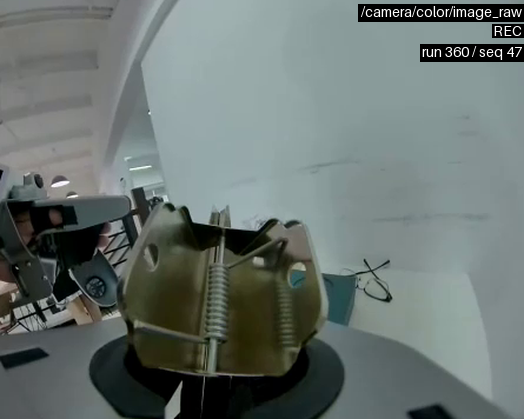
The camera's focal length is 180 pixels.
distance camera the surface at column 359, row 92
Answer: 38.6 cm
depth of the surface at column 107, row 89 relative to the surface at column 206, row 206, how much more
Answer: 66.8 cm
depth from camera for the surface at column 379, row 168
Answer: 41.4 cm
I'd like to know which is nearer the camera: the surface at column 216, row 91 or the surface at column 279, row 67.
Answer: the surface at column 279, row 67
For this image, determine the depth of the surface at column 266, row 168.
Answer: 61.6 cm
